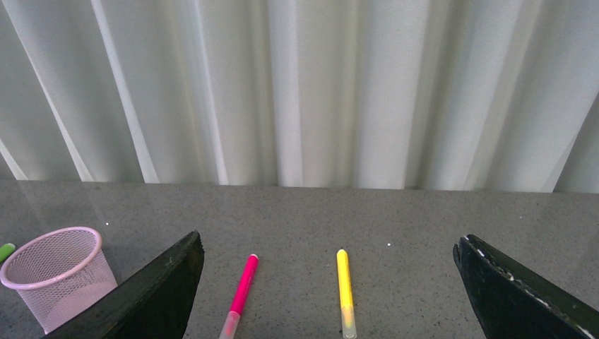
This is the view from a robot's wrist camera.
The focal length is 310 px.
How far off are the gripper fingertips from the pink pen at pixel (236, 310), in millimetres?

314 millimetres

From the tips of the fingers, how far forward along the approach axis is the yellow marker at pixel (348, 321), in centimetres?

14.8 centimetres

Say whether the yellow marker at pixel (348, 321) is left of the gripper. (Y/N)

N

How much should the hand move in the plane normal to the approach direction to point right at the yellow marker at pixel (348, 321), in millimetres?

44 millimetres to the right; 253 millimetres down

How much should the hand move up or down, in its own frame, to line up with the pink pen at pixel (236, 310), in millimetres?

254 millimetres down

